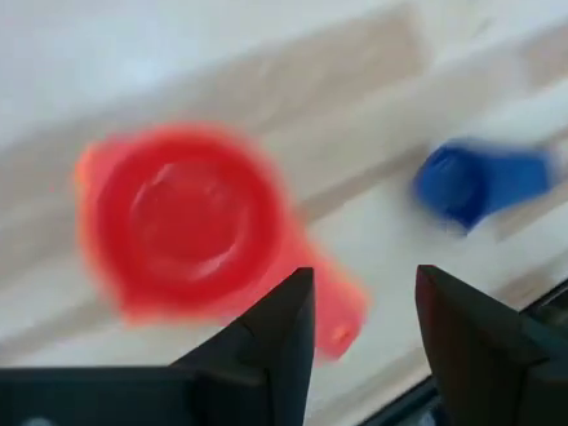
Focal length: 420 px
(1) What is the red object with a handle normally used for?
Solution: It looks like a measuring cup, normally used to scoop or measure ingredients.
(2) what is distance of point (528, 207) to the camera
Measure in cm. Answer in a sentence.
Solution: Seen from the camera, point (528, 207) lies at a depth of 29.6 centimeters.
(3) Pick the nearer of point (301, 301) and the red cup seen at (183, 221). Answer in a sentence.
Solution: Weighing point (301, 301) against the red cup seen at (183, 221) for camera distance, the nearer is point (301, 301).
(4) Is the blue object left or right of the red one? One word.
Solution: Right
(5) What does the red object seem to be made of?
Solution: It seems to be made of plastic.
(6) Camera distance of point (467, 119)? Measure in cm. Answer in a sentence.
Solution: The picture puts point (467, 119) at a depth of 28.3 centimeters.
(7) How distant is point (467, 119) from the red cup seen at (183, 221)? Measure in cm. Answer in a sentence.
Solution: As the crow flies, the red cup seen at (183, 221) to point (467, 119) is 20.3 centimeters.
